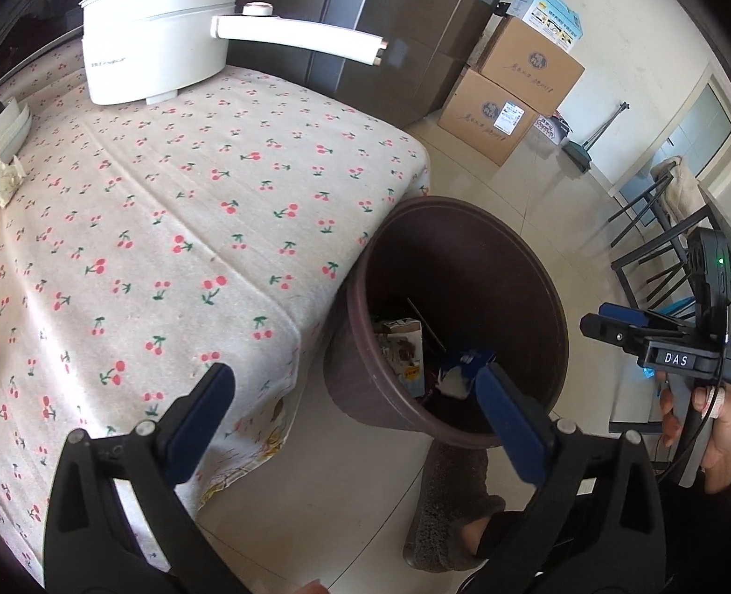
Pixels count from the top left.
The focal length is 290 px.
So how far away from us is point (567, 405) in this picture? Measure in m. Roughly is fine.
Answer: 0.60 metres.
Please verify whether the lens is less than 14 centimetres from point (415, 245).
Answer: No.
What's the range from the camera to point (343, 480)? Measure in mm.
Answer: 394 millimetres.
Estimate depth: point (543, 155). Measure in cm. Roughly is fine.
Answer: 140 centimetres.
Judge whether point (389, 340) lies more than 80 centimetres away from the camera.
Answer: No.
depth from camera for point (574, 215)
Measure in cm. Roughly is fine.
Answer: 114 centimetres.
